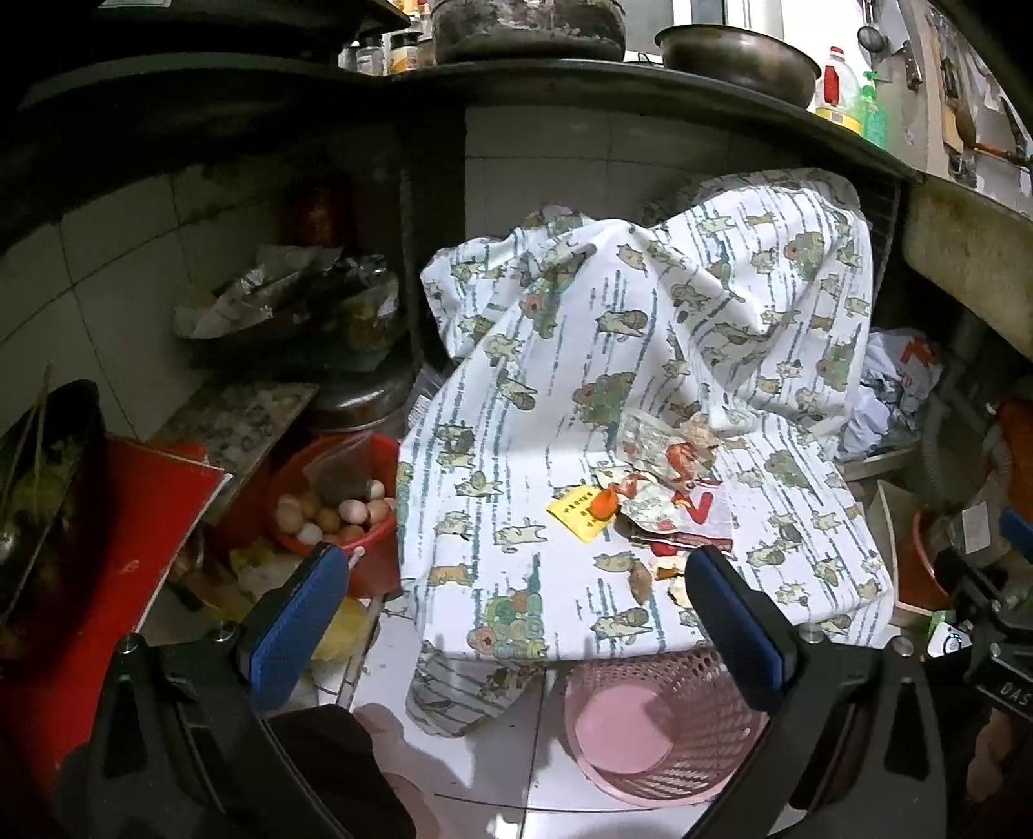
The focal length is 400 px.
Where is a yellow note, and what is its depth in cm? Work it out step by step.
Position in the image: (572, 508)
Edge pixels: (568, 493), (603, 528)
Apparent size = sqrt((603 - 568)^2 + (528 - 493)^2) = 49 px
Actual size: about 5.3 cm
Depth = focal length * actual size / apparent size = 400 * 5.3 / 49 = 43.3 cm
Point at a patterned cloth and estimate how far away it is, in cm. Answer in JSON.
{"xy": [733, 310], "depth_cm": 37.9}
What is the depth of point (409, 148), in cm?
44.9
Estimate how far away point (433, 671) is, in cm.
31.1
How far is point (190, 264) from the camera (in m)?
0.499
